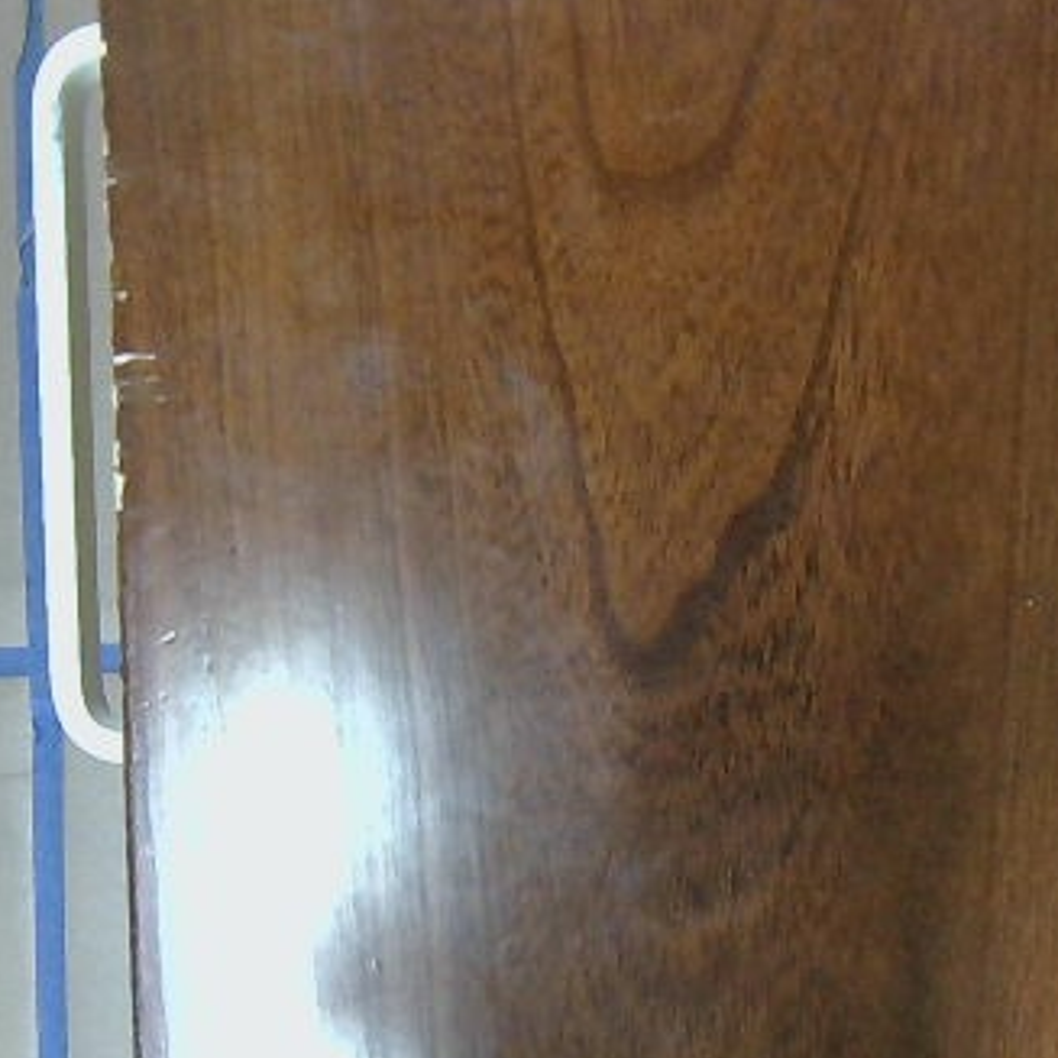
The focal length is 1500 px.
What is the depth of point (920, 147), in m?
0.286
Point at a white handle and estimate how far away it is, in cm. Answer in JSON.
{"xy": [69, 76], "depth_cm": 35.8}
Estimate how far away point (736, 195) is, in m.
0.286
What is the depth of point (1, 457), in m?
0.498
